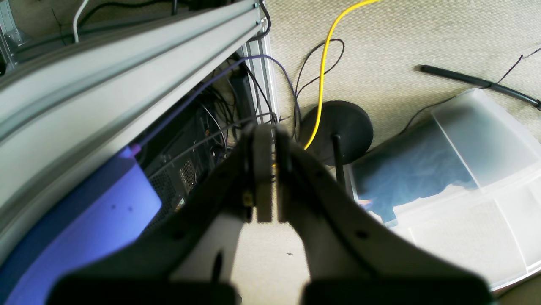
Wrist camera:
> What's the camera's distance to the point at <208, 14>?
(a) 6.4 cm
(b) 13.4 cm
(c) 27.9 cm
(c)
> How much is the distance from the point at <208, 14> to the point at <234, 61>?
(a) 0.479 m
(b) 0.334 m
(b)
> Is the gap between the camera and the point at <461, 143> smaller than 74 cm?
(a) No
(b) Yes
(b)
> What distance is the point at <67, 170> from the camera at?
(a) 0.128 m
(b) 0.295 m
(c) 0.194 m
(a)
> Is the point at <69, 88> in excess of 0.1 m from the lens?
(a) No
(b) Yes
(b)
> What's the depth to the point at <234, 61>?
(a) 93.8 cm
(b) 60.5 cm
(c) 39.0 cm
(b)
